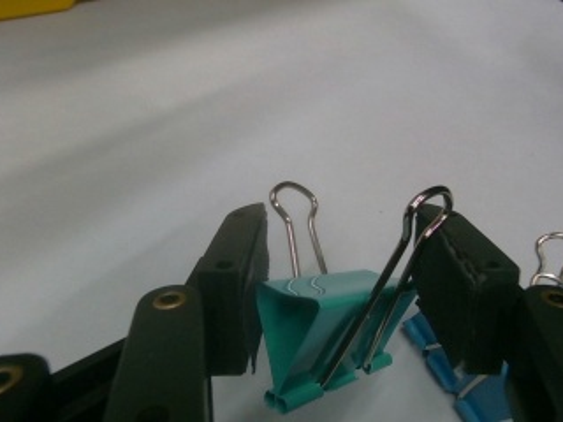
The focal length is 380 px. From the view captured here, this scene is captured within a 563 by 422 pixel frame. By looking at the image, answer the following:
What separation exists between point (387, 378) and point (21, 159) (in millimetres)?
168

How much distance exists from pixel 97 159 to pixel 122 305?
69mm

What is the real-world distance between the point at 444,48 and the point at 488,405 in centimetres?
27.0

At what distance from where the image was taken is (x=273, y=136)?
0.648ft

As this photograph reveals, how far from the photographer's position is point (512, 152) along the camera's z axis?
0.750 ft

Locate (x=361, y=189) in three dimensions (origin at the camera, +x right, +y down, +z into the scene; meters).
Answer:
(0.040, -0.011, 0.186)

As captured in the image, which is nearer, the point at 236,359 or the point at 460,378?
the point at 236,359

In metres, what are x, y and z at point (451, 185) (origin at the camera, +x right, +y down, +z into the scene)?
(0.091, -0.014, 0.200)

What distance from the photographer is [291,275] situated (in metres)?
0.147

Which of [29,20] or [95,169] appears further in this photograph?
[29,20]

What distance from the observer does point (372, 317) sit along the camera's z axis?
90 mm

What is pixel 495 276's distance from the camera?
0.068 metres

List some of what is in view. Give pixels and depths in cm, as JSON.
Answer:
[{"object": "teal binder clip", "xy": [328, 331], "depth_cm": 8.4}]

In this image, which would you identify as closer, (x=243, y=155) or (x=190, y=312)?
(x=190, y=312)

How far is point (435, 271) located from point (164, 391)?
5.8cm

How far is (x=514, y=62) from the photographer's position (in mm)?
303

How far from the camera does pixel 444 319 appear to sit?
7.7 centimetres

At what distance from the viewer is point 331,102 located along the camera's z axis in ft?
0.734
